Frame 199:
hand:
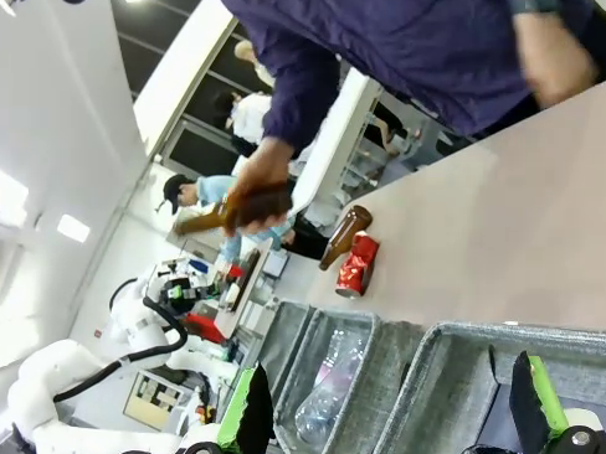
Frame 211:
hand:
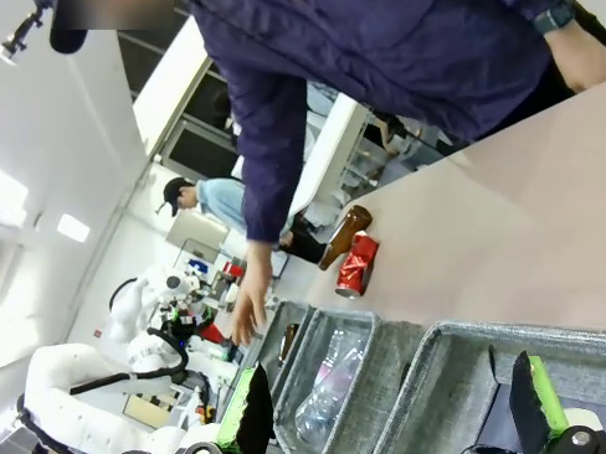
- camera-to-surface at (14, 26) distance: 1.9 m
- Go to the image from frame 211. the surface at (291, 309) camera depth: 1.0 m
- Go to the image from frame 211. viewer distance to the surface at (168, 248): 5.9 m
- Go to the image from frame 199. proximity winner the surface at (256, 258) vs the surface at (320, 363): the surface at (320, 363)
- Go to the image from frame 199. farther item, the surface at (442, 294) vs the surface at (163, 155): the surface at (163, 155)
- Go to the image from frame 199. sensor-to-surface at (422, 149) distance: 2.3 m
